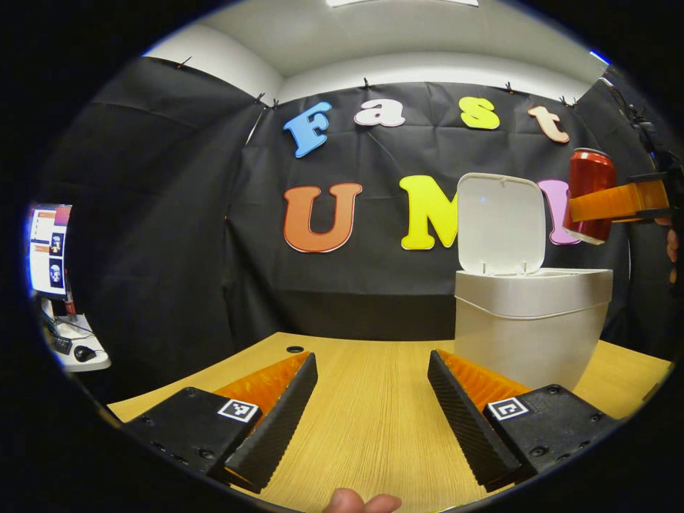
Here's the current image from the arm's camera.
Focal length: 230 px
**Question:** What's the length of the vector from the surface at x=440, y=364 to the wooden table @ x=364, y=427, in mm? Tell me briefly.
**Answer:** About 255 mm apart.

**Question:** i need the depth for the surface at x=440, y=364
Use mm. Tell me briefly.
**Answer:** 118 mm, roughly.

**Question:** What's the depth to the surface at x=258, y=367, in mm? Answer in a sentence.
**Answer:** That's 448 mm.

